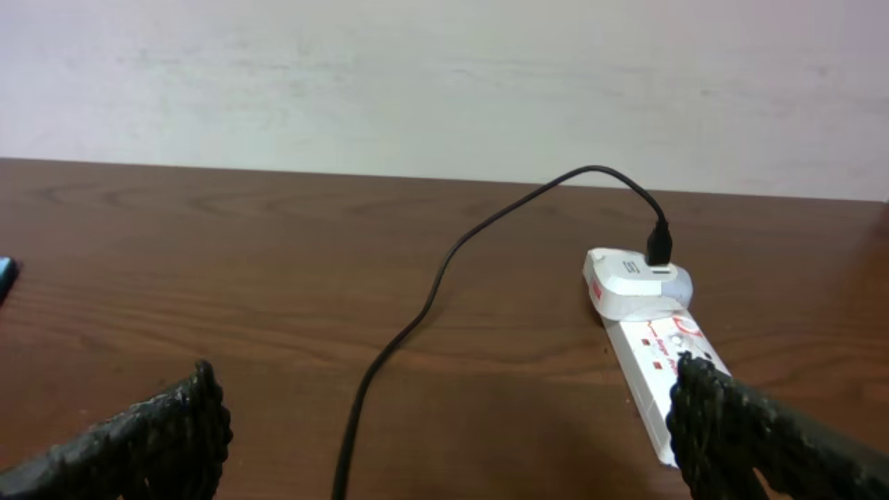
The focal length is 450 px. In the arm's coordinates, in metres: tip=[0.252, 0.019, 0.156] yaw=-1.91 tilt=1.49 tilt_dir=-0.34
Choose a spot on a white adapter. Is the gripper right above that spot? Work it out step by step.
White adapter: at (641, 293)
Where the gripper would land: below the image
Gap right in the image: about 0.142 m
Gap up in the image: about 0.200 m
Image right, in the arm's axes = (cos(yaw), sin(yaw)) = (cos(-1.91), sin(-1.91)) = (-0.333, -0.943)
Image up, in the arm's axes = (-sin(yaw), cos(yaw)) = (0.943, -0.333)
Move = gap right * image right + gap up * image up = 0.142 * (-0.333, -0.943) + 0.200 * (0.943, -0.333) = (0.141, -0.201) m
Goal = tip + move = (0.252, 0.019) + (0.141, -0.201) = (0.393, -0.182) m
Distance to move = sqrt(0.141^2 + (-0.201)^2) = 0.246 m
Lined up (within 0.02 m)? 0.246 >= 0.02, so no
